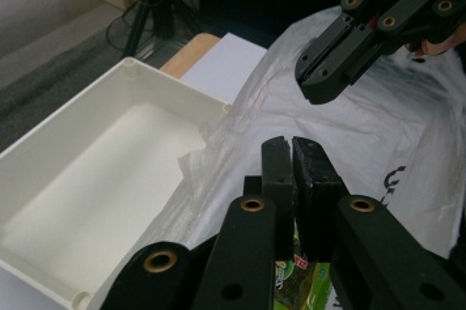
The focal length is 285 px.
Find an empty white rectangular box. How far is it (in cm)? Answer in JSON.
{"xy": [81, 197], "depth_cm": 38.7}
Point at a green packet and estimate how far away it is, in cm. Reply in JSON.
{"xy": [304, 285], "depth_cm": 34.4}
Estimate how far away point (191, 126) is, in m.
0.476
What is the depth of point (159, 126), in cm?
46.7
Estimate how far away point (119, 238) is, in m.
0.366
